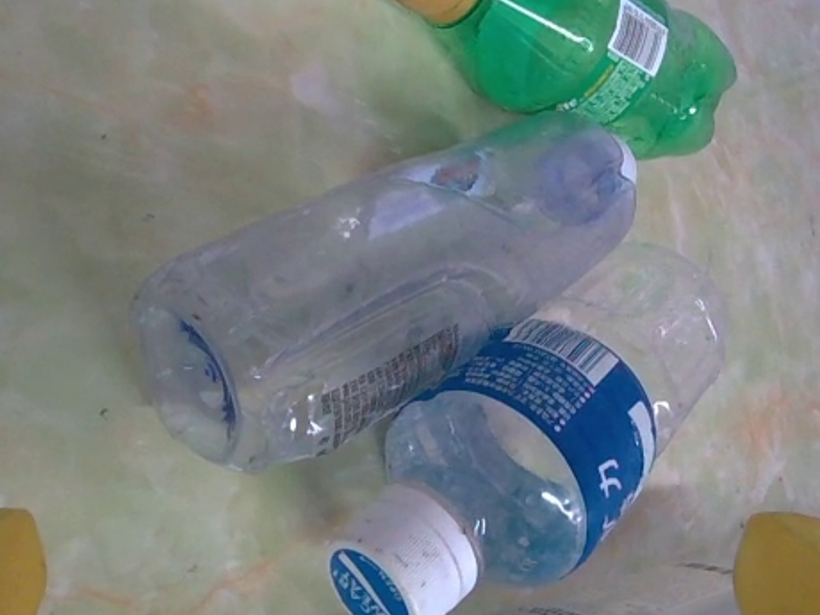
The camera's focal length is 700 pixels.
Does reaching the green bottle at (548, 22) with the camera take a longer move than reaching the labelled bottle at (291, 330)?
yes
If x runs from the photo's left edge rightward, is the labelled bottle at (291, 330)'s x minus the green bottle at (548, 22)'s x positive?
no
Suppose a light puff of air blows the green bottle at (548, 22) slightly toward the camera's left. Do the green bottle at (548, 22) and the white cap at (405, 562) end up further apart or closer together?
closer together
